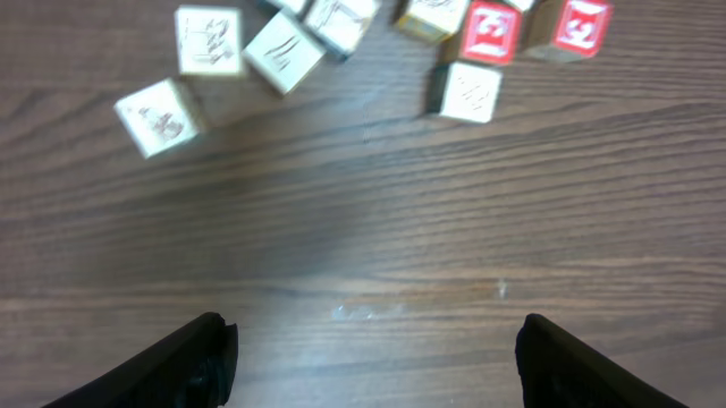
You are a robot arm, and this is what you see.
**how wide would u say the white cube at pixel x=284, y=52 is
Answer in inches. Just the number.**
1.2

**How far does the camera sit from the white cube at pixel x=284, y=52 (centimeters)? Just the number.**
19.0

